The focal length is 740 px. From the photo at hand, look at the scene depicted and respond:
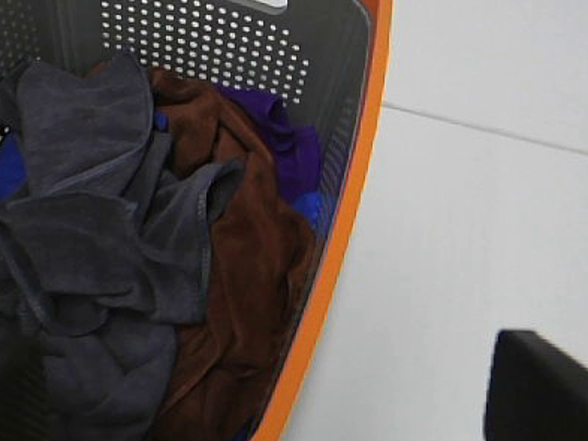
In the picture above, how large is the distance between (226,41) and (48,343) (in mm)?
270

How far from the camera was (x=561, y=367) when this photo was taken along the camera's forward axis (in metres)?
0.106

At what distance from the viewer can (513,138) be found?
0.698m

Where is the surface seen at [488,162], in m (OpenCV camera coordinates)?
(0.176, -0.053, 0.675)

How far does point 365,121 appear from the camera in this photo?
1.358 feet

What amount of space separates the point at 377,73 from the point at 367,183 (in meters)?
0.211

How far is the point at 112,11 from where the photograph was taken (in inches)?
22.48

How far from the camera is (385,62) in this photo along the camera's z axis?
1.448ft

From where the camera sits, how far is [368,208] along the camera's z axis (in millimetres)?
623

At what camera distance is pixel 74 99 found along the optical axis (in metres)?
0.505

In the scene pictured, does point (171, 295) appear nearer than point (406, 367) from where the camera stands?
Yes

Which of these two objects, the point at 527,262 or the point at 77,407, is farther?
the point at 527,262

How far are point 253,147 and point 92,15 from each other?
170 millimetres

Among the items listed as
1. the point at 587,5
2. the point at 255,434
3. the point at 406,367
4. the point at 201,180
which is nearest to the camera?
the point at 255,434

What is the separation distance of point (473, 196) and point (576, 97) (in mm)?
183

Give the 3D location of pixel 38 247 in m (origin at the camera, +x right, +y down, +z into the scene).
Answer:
(-0.154, 0.016, 0.439)

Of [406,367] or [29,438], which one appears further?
[406,367]

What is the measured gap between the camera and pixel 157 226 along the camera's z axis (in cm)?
48.7

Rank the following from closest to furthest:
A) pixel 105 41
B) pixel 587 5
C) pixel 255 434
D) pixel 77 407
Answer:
pixel 255 434, pixel 77 407, pixel 105 41, pixel 587 5

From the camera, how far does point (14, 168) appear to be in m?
0.500

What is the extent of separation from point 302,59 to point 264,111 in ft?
0.178

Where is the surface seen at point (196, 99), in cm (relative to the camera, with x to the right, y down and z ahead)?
(-7.4, -9.3, 55.7)

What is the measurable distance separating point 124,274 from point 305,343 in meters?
0.155
